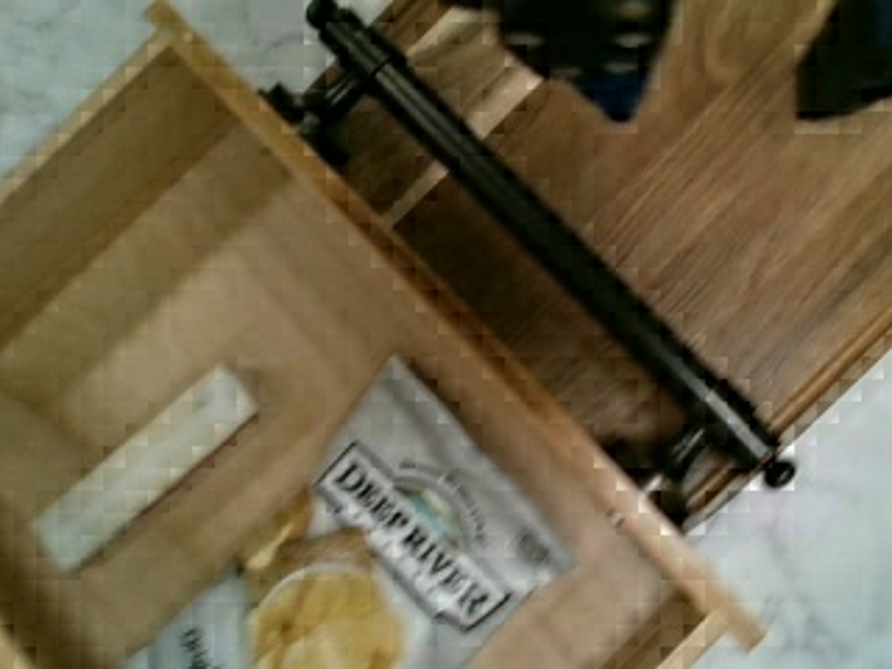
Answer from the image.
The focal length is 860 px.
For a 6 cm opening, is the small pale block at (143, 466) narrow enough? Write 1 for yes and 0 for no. 1
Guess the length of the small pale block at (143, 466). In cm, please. Based on the photo, the length of the small pale block at (143, 466) is estimated at 11.9 cm.
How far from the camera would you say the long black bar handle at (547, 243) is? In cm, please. Measured from the camera, the long black bar handle at (547, 243) is 37.6 cm away.
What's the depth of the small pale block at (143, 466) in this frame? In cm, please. The distance from the camera to the small pale block at (143, 466) is 39.9 cm.
